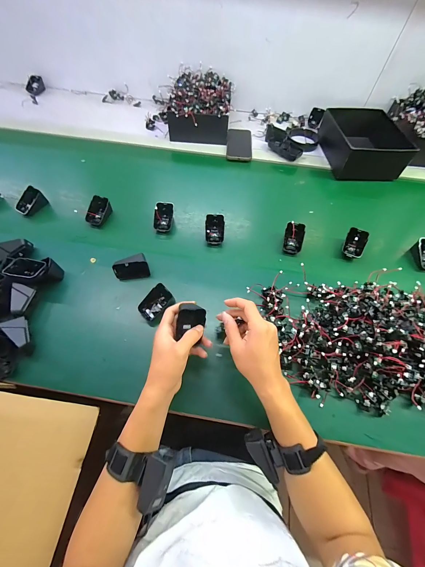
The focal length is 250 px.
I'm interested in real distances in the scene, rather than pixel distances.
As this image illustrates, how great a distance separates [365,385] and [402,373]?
0.057m

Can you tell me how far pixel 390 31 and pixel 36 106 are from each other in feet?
3.670

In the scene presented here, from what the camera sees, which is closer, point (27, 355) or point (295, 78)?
point (27, 355)

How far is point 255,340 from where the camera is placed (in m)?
0.345

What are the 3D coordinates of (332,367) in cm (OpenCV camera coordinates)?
(20.2, 14.2, 41.3)

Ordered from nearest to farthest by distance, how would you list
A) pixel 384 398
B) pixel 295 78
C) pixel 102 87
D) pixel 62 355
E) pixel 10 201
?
1. pixel 384 398
2. pixel 62 355
3. pixel 10 201
4. pixel 295 78
5. pixel 102 87

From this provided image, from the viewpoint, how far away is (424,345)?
40.1 cm

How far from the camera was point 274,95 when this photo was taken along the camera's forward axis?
32.90 inches

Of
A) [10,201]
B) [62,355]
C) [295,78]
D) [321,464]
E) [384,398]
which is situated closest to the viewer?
[321,464]

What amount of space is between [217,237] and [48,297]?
0.371 meters

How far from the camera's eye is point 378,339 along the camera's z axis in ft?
1.257

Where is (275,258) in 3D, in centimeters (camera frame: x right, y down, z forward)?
(14.3, -5.6, 55.7)

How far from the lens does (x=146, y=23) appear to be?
2.448ft

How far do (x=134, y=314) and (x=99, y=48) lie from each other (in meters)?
0.937

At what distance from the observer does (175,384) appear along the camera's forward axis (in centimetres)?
35.3

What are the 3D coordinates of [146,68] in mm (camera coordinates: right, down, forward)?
(-221, -717, 819)

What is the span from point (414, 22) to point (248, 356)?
0.992m

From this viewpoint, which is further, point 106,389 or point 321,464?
point 106,389

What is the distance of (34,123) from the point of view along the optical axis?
0.864 meters

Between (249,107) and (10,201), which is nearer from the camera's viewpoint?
(10,201)

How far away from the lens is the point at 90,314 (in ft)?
1.573

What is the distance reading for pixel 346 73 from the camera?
764 millimetres

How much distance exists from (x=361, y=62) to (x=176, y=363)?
1008 mm
